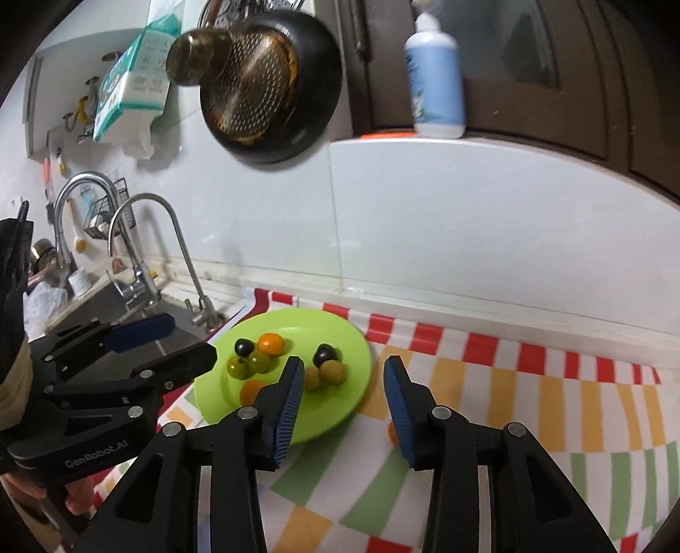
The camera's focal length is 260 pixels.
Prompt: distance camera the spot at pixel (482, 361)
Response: approximately 0.285 m

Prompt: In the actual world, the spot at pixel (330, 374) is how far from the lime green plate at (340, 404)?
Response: approximately 0.037 m

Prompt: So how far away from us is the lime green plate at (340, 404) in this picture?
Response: approximately 0.245 m

